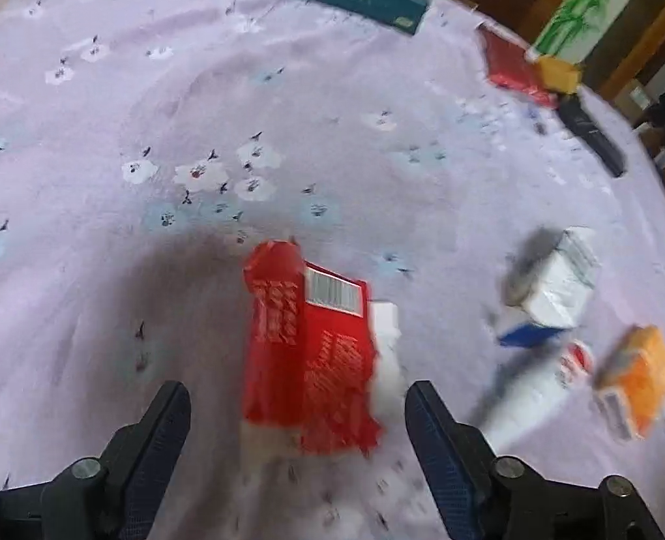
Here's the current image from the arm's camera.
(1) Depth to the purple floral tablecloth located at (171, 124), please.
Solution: 21.4 cm.
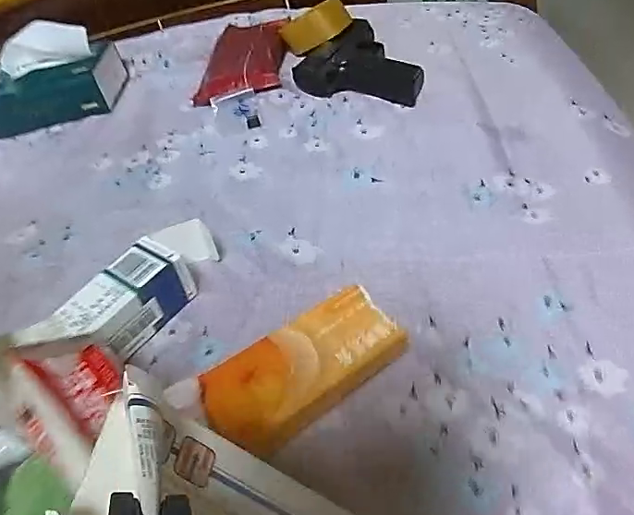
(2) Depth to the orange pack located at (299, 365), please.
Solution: 26.0 cm.
